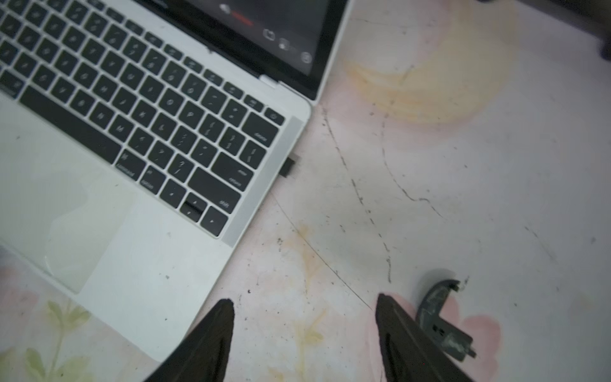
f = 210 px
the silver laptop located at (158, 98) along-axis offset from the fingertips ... 12 centimetres.
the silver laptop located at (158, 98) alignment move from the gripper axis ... Left by 12 centimetres, then up by 7 centimetres.
